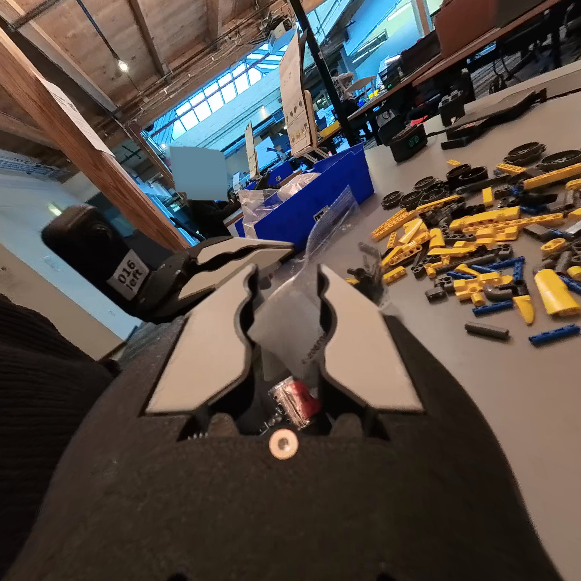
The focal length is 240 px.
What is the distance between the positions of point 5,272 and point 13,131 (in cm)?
211.2

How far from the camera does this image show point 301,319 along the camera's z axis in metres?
0.154

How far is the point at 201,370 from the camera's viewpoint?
0.073 metres

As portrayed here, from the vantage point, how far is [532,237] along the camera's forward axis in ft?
0.706

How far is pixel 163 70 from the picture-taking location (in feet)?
14.718

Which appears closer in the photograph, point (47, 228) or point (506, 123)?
point (47, 228)

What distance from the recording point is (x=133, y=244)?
119.2 centimetres

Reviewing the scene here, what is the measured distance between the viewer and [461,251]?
0.239 meters

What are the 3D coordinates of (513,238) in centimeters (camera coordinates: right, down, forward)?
(20.4, -4.8, 22.3)

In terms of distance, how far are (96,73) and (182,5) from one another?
5.752ft

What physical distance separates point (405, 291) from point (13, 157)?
6165mm

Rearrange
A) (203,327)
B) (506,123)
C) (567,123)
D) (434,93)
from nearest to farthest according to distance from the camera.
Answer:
(203,327) → (567,123) → (506,123) → (434,93)

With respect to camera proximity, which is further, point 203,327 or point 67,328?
point 67,328

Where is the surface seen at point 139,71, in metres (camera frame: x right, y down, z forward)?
(-2.827, -4.105, 4.577)

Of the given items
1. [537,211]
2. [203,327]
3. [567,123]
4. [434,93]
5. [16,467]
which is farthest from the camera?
[434,93]

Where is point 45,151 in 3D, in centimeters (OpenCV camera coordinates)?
(-451.0, -256.2, 448.2)

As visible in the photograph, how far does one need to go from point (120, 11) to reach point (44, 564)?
218.36 inches

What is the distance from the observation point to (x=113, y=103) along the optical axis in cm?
446.4

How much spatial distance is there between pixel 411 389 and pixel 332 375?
0.072ft

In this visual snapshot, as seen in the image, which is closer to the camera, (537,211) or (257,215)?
(537,211)

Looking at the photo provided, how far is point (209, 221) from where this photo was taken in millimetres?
2317

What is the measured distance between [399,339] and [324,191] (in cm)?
45.1

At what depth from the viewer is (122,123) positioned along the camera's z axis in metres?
4.974
